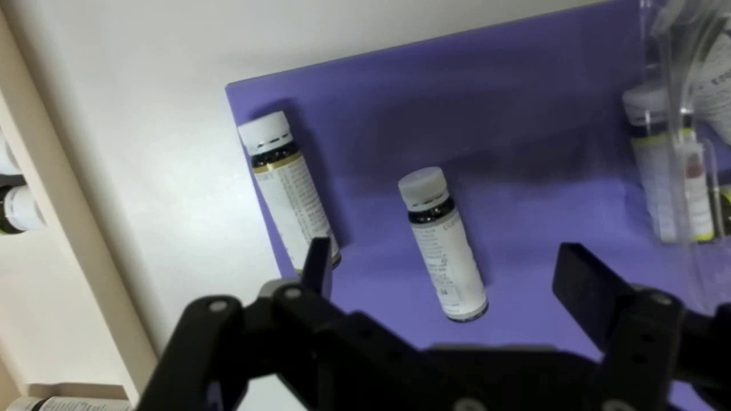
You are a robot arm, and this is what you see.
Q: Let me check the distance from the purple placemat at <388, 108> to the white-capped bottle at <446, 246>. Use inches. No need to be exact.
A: 3 inches.
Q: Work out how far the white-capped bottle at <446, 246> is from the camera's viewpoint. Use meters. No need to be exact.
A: 0.20 meters.
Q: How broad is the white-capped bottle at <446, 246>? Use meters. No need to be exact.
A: 0.02 meters.
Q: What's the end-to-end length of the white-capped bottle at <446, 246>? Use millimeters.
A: 80 millimeters.
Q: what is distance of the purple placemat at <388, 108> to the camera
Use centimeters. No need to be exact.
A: 20 centimeters.
